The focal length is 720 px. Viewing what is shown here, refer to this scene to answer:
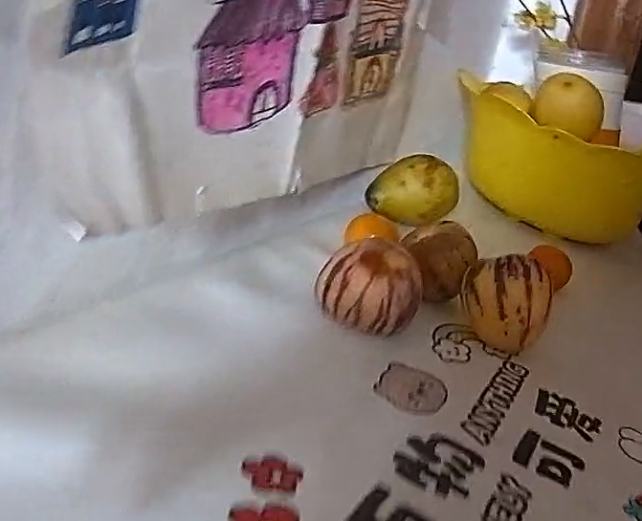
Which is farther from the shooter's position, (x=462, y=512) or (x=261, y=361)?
(x=261, y=361)

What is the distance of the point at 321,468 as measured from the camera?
9.95 inches

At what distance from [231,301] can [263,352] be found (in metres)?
0.04

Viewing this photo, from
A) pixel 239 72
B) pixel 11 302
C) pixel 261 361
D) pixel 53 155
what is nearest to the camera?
pixel 53 155

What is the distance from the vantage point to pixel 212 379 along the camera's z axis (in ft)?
0.94

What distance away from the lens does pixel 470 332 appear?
1.289 feet

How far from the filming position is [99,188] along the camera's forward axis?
0.27 m

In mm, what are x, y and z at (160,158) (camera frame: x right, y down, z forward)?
(-69, -46, 303)

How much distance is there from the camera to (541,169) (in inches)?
21.70

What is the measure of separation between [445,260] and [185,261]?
0.466 ft

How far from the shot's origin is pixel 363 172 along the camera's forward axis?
508 mm

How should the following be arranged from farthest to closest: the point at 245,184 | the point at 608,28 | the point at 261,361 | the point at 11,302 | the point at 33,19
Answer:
the point at 608,28 → the point at 245,184 → the point at 261,361 → the point at 11,302 → the point at 33,19

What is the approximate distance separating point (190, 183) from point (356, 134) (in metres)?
0.18

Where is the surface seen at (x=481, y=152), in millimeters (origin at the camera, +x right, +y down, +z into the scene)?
(139, -95, 600)

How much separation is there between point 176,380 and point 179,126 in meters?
0.12

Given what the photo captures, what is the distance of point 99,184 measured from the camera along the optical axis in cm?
26.7

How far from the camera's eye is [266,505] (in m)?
0.23

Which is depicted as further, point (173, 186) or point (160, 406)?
point (173, 186)

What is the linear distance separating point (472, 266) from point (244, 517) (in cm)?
21.2

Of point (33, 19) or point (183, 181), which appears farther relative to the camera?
point (183, 181)

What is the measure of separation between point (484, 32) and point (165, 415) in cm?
52.3

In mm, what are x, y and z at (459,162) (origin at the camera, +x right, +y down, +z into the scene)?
(137, -98, 690)

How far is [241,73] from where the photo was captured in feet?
1.12
